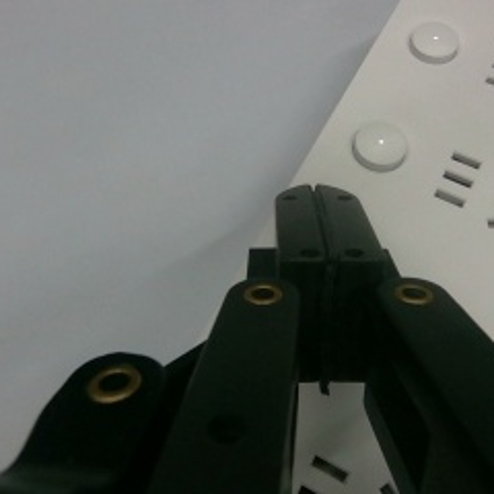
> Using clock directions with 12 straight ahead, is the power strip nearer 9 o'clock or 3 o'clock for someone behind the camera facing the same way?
3 o'clock
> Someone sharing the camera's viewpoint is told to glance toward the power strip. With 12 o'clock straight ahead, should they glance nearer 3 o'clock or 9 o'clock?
3 o'clock
